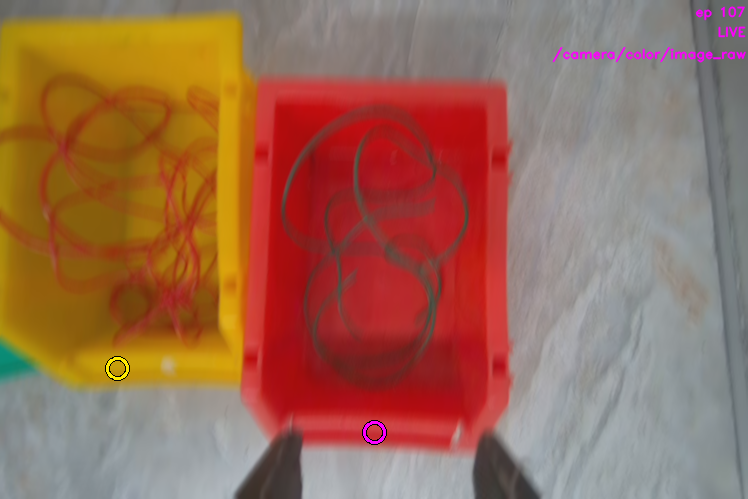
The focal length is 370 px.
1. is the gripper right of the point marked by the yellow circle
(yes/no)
yes
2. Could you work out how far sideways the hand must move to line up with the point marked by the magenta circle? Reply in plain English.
Maybe 0.006 meters to the left.
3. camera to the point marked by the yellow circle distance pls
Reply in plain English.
Roughly 0.213 meters.
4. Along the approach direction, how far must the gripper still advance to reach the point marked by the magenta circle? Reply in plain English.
Approximately 0.078 meters.
